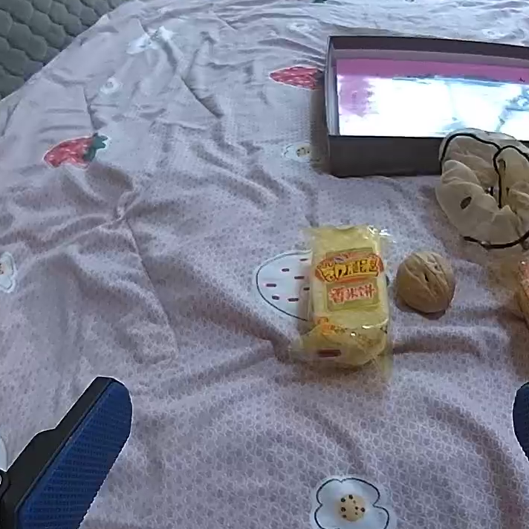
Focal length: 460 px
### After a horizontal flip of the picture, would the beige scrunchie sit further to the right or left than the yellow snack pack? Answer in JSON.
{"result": "left"}

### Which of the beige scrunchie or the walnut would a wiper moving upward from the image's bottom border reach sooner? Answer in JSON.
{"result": "the walnut"}

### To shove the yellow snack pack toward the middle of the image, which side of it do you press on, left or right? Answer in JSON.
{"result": "right"}

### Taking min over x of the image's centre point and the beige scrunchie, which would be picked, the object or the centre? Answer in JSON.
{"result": "the centre"}

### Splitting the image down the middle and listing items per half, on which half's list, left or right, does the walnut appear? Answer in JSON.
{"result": "right"}

